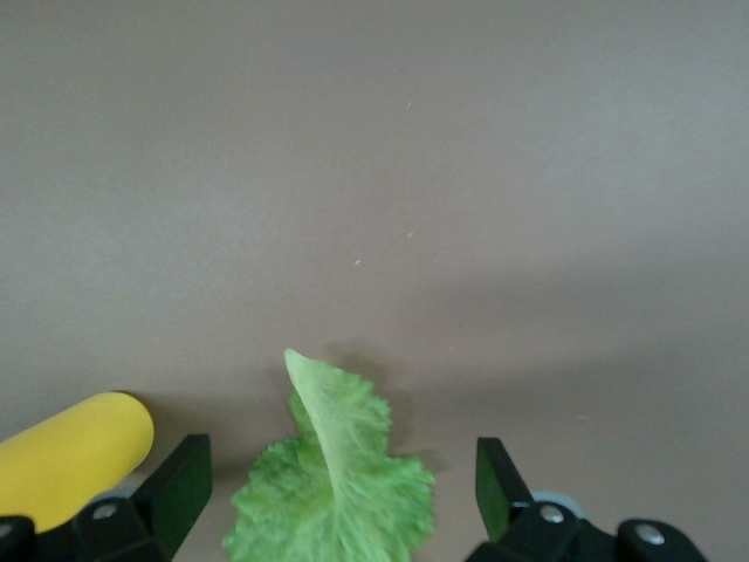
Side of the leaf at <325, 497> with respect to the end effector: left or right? Left for the leaf at <325, 497>.
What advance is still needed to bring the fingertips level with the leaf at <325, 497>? Roughly 79 mm.
